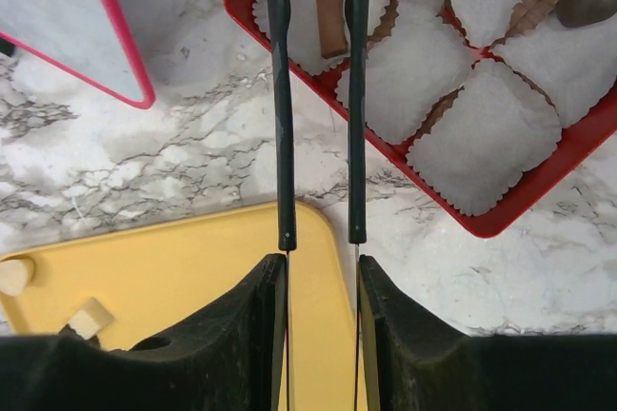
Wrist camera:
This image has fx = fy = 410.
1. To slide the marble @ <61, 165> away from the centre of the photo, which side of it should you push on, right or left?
right
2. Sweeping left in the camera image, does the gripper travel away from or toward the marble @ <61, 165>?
toward
